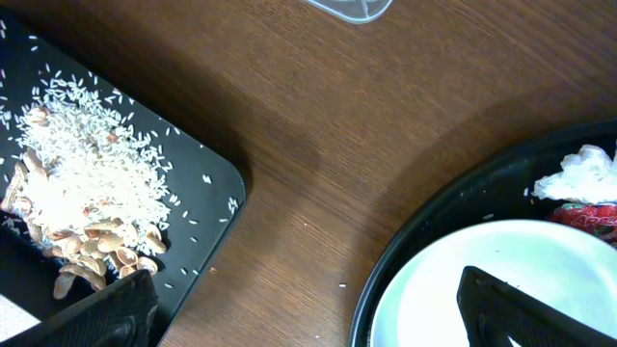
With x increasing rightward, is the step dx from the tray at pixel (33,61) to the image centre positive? yes
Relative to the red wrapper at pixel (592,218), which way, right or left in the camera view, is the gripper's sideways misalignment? left
